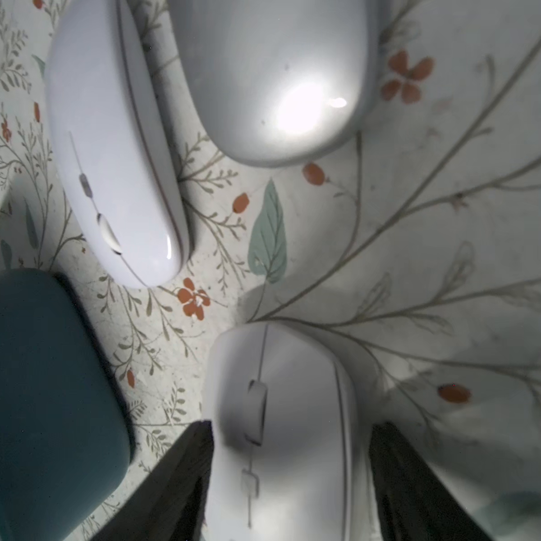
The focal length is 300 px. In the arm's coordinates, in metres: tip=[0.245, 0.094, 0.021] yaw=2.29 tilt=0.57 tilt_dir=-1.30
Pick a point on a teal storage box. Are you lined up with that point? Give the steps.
Teal storage box: pixel (11, 418)
Going straight down, the gripper lands at: (297, 438)
Error right in the picture: about -0.131 m
Error up in the picture: about -0.025 m (measured parallel to the ground, though from here the point appears above the landing spot)
Picture right, in the arm's axes = (cos(yaw), sin(yaw)) = (cos(2.29), sin(2.29)) = (-0.659, 0.752)
Picture up, in the arm's axes = (-sin(yaw), cos(yaw)) = (-0.752, -0.659)
Move = error right * picture right + error up * picture up = -0.131 * (-0.659, 0.752) + (-0.025) * (-0.752, -0.659) = (0.105, -0.082) m
Goal = tip + move = (0.245, 0.094) + (0.105, -0.082) = (0.350, 0.012) m
Distance to move = sqrt(0.105^2 + (-0.082)^2) = 0.133 m
Lined up (within 0.02 m)? 0.133 >= 0.02, so no
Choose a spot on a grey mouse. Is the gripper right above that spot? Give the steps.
Grey mouse: pixel (278, 61)
Going straight down, the gripper lands at: (297, 438)
Error right in the picture: about -0.004 m
Error up in the picture: about 0.098 m
Picture right, in the arm's axes = (cos(yaw), sin(yaw)) = (cos(2.29), sin(2.29)) = (-0.659, 0.752)
Picture up, in the arm's axes = (-sin(yaw), cos(yaw)) = (-0.752, -0.659)
Move = error right * picture right + error up * picture up = -0.004 * (-0.659, 0.752) + 0.098 * (-0.752, -0.659) = (-0.071, -0.068) m
Goal = tip + move = (0.245, 0.094) + (-0.071, -0.068) = (0.174, 0.026) m
Distance to move = sqrt((-0.071)^2 + (-0.068)^2) = 0.098 m
Lined up (within 0.02 m)? 0.098 >= 0.02, so no
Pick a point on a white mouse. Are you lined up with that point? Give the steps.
White mouse: pixel (113, 160)
Going straight down, the gripper lands at: (297, 438)
Error right in the picture: about -0.073 m
Error up in the picture: about 0.080 m
Picture right, in the arm's axes = (cos(yaw), sin(yaw)) = (cos(2.29), sin(2.29)) = (-0.659, 0.752)
Picture up, in the arm's axes = (-sin(yaw), cos(yaw)) = (-0.752, -0.659)
Move = error right * picture right + error up * picture up = -0.073 * (-0.659, 0.752) + 0.080 * (-0.752, -0.659) = (-0.012, -0.108) m
Goal = tip + move = (0.245, 0.094) + (-0.012, -0.108) = (0.233, -0.014) m
Distance to move = sqrt((-0.012)^2 + (-0.108)^2) = 0.109 m
Lined up (within 0.02 m)? 0.109 >= 0.02, so no
